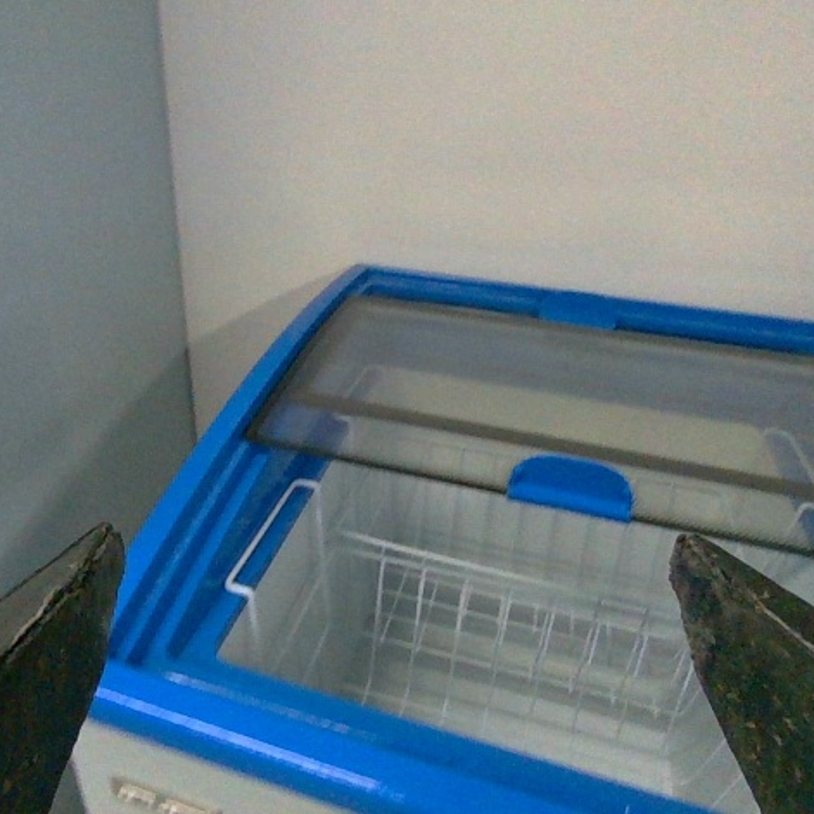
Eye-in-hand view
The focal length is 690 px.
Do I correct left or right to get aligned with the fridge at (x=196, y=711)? left
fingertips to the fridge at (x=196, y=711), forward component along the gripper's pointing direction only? 6.2 inches
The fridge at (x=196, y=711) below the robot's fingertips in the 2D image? yes
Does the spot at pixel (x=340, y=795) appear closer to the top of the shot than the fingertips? no
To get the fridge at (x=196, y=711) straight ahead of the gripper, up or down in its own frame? down
